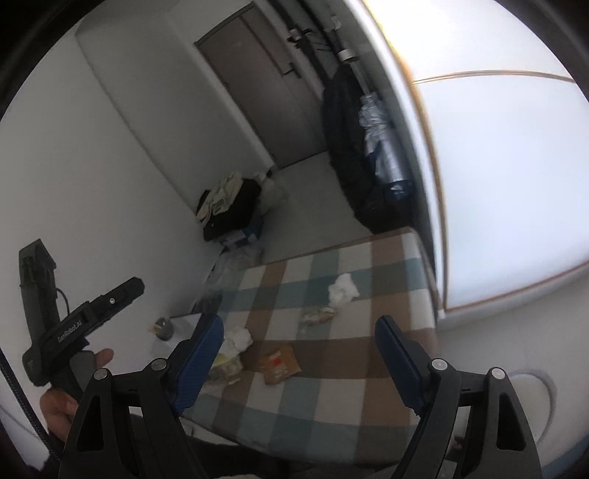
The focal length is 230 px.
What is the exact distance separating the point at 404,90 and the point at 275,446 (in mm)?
505

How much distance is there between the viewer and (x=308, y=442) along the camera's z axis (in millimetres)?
223

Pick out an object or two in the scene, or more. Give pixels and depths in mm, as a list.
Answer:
- small pale wrapper (317, 314): 371 mm
- yellow wrapper (223, 359): 374 mm
- checked cloth (387, 258): 376 mm
- crumpled white tissue (238, 338): 384 mm
- brown snack wrapper (278, 363): 332 mm

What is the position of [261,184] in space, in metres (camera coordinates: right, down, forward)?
(-0.311, -0.561, 1.710)

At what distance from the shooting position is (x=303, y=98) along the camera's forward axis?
6.550 ft

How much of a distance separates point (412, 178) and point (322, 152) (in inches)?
87.53

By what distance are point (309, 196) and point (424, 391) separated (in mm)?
1736

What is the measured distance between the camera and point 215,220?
1.332 meters

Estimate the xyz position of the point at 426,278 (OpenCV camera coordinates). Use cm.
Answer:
(20.1, 3.7, 32.1)

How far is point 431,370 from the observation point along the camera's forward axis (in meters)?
0.066

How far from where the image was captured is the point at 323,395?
268 mm

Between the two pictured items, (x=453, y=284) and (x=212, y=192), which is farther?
(x=212, y=192)

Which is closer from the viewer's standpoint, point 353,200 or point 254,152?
point 353,200

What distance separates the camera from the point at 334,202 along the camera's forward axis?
1.474 metres

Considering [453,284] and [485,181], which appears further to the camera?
[453,284]

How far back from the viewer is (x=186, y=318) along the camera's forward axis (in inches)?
40.97

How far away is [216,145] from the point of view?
1822 millimetres

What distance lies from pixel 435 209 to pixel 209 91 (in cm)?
253.1
